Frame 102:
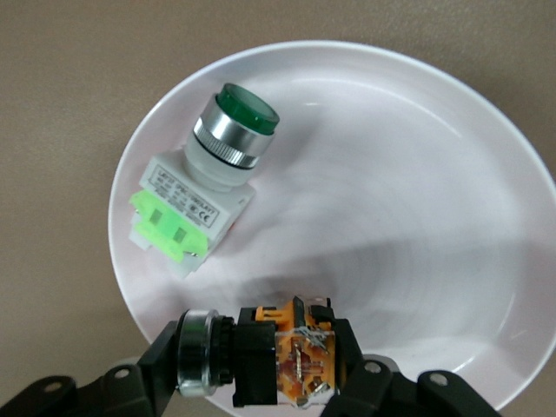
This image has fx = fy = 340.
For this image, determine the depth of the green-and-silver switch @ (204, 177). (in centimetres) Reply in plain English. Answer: Depth: 12.2 cm.
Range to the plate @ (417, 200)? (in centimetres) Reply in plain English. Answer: Somewhere near 13.0 cm.
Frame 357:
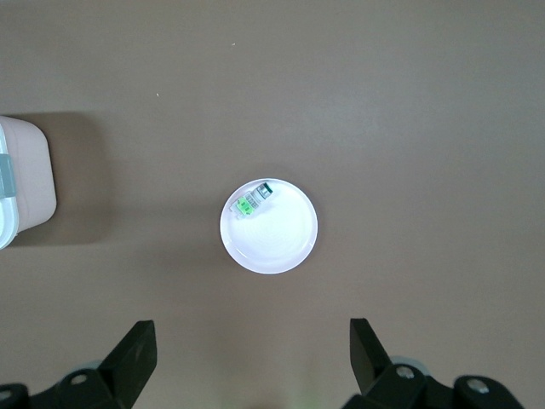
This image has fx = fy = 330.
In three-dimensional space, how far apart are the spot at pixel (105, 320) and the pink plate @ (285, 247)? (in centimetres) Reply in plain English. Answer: Approximately 41.1 cm.
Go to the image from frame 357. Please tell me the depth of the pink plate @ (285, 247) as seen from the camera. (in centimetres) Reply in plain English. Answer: Roughly 64.3 cm from the viewpoint.
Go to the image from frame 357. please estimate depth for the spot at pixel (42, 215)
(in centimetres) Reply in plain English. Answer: I'd say 59.8 cm.
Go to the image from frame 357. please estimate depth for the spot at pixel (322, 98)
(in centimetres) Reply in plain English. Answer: About 60.2 cm.
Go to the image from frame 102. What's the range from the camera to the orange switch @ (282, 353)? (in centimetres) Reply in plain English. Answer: The orange switch @ (282, 353) sits about 13.0 cm away.
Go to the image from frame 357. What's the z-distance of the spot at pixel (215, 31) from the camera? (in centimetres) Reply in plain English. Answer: It's about 59.1 cm away.
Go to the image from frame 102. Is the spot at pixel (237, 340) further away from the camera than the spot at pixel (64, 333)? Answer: no
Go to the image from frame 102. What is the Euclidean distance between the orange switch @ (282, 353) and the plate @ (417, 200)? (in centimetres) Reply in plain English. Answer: It comes to 7.9 cm.
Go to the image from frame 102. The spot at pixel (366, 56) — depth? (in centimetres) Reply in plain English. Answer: That's 10.4 cm.
